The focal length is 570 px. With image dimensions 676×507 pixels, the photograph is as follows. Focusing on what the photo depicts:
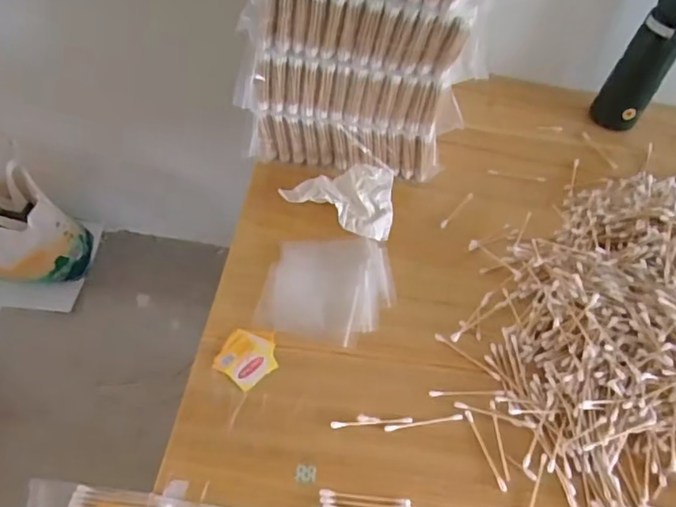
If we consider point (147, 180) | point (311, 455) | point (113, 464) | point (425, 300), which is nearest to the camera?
point (311, 455)

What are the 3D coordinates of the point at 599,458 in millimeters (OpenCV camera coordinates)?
(240, 187, 518)

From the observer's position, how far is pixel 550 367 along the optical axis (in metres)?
0.564

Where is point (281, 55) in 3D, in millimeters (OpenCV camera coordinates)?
(-60, -209, 599)

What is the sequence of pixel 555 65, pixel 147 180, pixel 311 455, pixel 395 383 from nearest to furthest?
pixel 311 455 < pixel 395 383 < pixel 555 65 < pixel 147 180

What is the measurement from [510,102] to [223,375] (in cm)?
59.4

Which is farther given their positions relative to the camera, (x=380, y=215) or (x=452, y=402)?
(x=380, y=215)

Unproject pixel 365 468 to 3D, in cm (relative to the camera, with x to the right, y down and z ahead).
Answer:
(2.4, 18.7, 49.2)

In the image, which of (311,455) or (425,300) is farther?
(425,300)

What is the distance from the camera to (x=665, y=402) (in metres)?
0.547

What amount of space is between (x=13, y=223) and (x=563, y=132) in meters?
1.067

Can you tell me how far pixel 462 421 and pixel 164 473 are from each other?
270 millimetres

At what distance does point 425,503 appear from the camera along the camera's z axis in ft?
1.581

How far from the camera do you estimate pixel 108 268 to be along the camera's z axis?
4.737ft

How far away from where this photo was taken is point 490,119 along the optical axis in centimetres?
83.2

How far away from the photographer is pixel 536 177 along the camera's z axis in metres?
0.751

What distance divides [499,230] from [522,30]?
36.7 centimetres

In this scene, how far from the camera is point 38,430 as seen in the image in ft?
4.066

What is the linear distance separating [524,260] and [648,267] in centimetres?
13.6

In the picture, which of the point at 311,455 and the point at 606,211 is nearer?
the point at 311,455

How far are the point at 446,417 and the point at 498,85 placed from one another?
55.5 cm

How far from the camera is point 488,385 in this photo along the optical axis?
0.557 meters

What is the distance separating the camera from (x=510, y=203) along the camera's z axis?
0.718 meters
